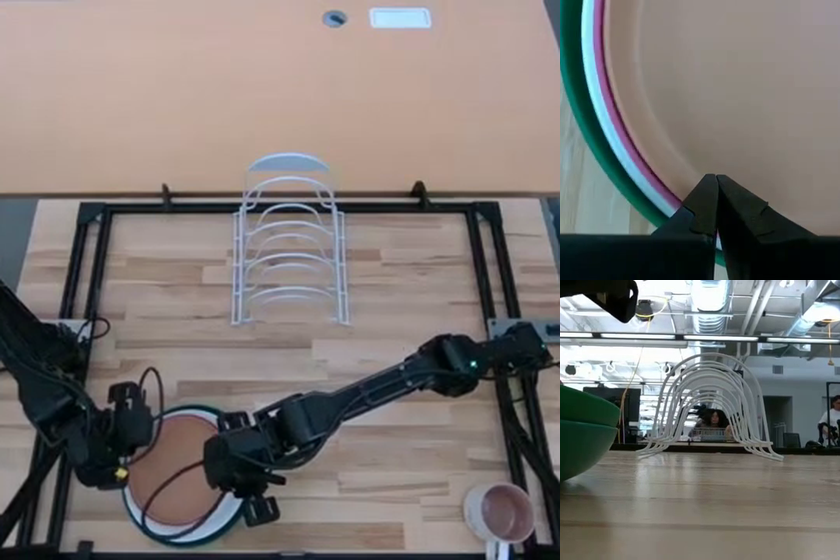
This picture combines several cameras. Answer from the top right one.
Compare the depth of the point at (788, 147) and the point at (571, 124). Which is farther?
The point at (571, 124).

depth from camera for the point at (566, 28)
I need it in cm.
11.2 cm.

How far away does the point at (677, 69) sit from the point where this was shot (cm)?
11.8 cm.

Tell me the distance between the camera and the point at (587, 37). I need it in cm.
10.7 cm.

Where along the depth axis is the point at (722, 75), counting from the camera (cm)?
11.9 cm.

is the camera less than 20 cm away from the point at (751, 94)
Yes.

